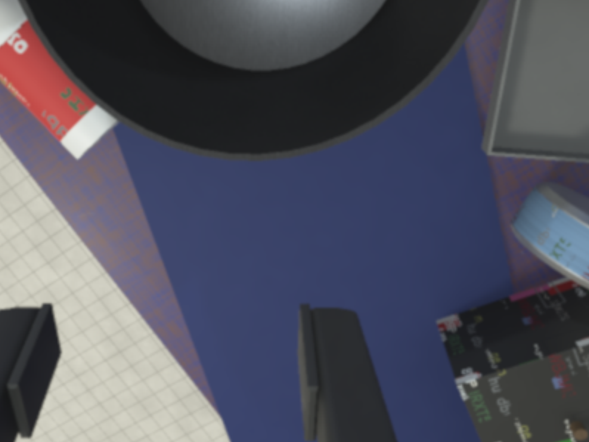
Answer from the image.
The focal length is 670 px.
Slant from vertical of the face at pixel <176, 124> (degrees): 9
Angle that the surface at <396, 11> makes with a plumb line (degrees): 23
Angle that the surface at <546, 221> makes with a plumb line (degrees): 28
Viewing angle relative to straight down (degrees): 21
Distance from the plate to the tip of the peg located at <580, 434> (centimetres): 0.8
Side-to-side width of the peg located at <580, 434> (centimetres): 0.8
